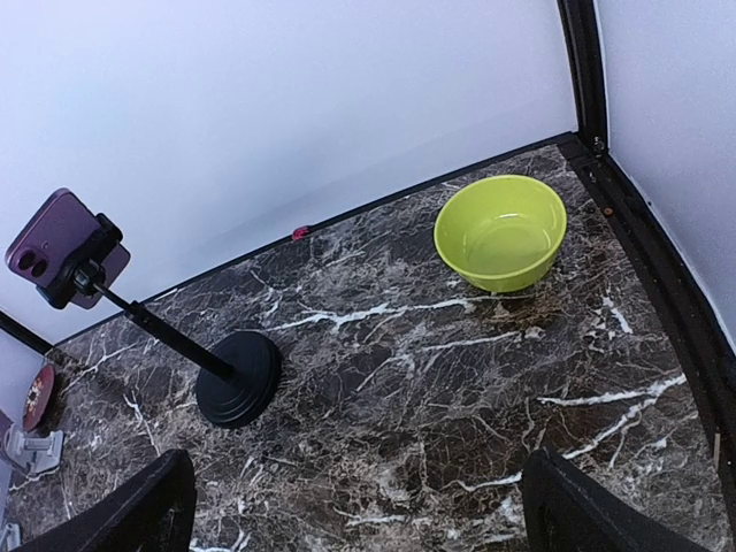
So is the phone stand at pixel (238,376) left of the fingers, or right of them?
Left.
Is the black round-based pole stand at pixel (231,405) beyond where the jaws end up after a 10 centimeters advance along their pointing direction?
Yes.
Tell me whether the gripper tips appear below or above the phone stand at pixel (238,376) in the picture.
Below.
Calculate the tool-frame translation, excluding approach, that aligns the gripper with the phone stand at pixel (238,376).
Left by 12.5 centimeters; down by 17.4 centimeters.
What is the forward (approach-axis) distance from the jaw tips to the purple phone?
About 15.7 centimeters.
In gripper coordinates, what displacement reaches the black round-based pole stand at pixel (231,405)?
Left by 12.9 centimeters; down by 19.2 centimeters; forward by 21.9 centimeters.
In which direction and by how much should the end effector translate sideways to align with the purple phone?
Left by 21.1 centimeters.
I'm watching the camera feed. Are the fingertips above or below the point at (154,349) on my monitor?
Below.
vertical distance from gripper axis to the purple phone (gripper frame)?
Up by 2.4 centimeters.
